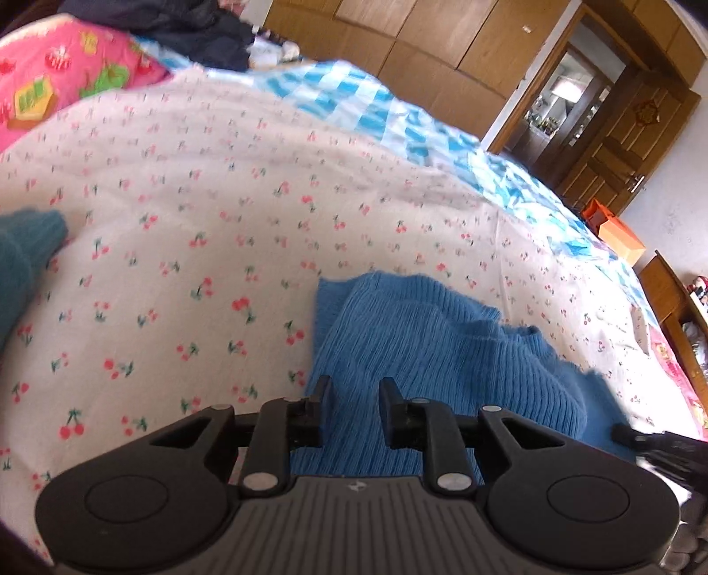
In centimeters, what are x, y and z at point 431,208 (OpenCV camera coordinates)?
(8.9, -11.6, 37.2)

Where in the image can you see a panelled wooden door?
(629, 132)

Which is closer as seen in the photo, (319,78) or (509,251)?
(509,251)

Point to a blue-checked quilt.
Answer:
(371, 110)

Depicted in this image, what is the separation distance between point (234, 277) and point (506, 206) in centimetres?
60.1

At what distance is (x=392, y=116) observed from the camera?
0.699 m

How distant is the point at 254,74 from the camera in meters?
0.521

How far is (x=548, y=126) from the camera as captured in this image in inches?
153.22

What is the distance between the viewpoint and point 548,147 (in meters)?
3.363

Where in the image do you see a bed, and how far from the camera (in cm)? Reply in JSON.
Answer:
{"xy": [265, 212], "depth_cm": 26.6}

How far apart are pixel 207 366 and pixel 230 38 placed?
700 mm

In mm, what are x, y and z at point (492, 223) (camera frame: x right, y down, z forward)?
(194, -120, 434)

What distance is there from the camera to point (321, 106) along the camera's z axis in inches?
21.20

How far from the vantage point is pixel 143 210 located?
0.206 m

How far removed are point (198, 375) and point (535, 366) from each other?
0.205 meters

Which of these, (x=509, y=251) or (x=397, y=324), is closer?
(x=397, y=324)

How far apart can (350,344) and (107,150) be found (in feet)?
0.994

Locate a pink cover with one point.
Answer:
(48,88)

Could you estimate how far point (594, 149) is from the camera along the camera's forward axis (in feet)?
6.898

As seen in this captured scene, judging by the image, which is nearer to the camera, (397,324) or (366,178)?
(397,324)

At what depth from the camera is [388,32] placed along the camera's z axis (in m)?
1.479

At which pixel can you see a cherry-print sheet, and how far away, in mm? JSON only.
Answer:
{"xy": [185, 283], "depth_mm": 187}

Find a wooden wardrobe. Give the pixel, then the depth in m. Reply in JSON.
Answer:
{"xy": [421, 49], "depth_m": 1.537}
